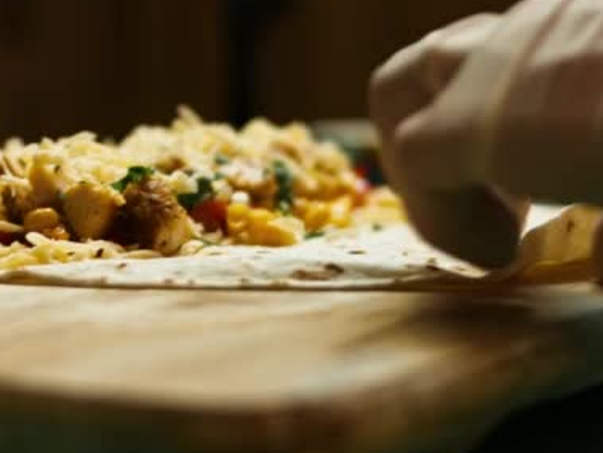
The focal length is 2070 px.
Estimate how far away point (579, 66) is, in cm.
59.1
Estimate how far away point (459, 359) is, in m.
0.56
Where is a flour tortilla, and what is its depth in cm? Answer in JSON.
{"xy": [307, 263], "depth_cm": 70.7}
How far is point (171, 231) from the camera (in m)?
0.75
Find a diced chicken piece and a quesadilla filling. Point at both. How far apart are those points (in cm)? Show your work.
Diced chicken piece: pixel (155, 216), depth ≈ 75.6 cm
Quesadilla filling: pixel (128, 199), depth ≈ 76.4 cm
Offset in the image plane ≈ 1.2 cm
Depth offset = 76.4 - 75.6 = 0.8 cm
Total distance = √(offset in the image plane² + depth offset²) = √(1.2² + 0.8²) = 1.4 cm
